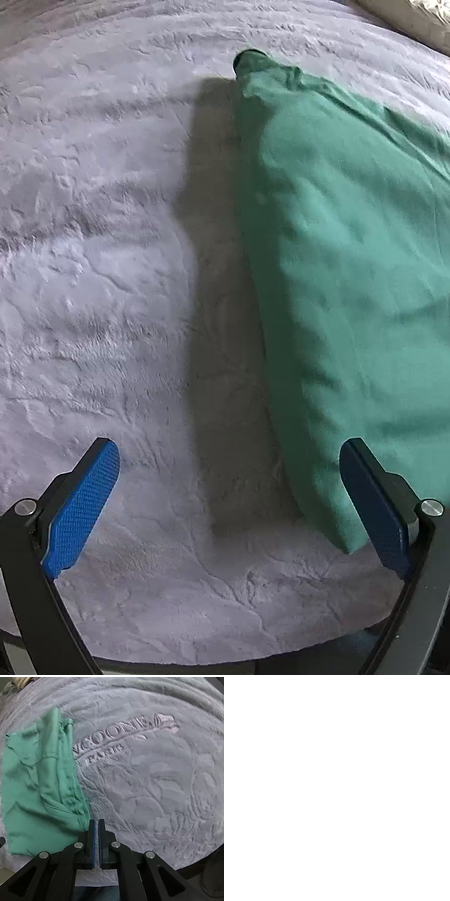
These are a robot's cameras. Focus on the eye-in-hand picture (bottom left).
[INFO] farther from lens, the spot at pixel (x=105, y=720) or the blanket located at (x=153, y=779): The spot at pixel (x=105, y=720).
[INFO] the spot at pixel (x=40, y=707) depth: 9 in.
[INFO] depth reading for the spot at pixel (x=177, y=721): 6 in.
